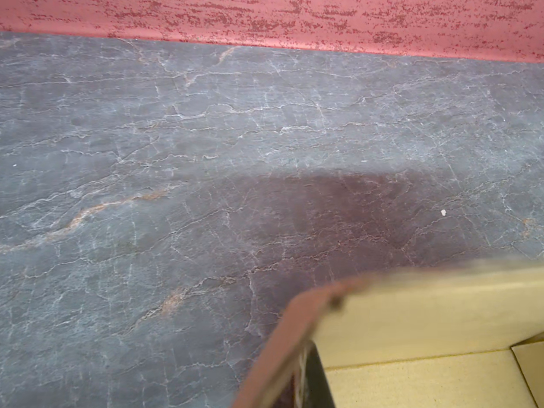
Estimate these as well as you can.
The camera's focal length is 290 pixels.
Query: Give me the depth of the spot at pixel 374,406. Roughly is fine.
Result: The depth is 8 inches.
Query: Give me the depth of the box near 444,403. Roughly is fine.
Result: The depth is 8 inches.
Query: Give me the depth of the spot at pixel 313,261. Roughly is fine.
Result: The depth is 10 inches.
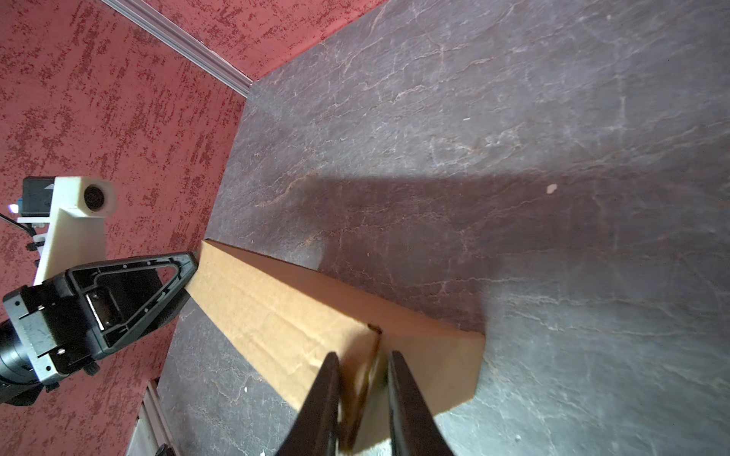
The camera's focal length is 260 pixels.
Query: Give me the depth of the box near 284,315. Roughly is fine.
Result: The depth is 5 inches.
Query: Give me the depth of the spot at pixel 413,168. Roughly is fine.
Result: The depth is 11 inches.
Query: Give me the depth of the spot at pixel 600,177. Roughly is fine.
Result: The depth is 7 inches.
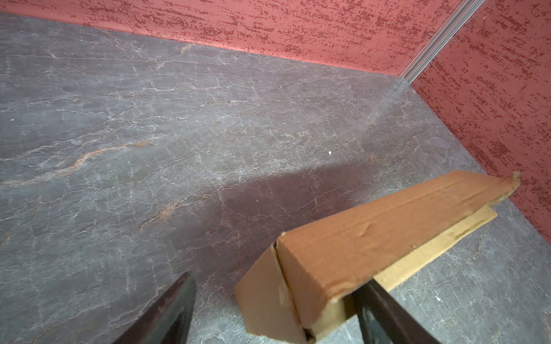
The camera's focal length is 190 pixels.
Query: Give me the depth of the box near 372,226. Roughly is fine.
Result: The depth is 4 inches.
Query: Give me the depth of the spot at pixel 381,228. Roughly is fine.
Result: The depth is 4 inches.
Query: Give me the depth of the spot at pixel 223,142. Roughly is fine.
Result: The depth is 12 inches.
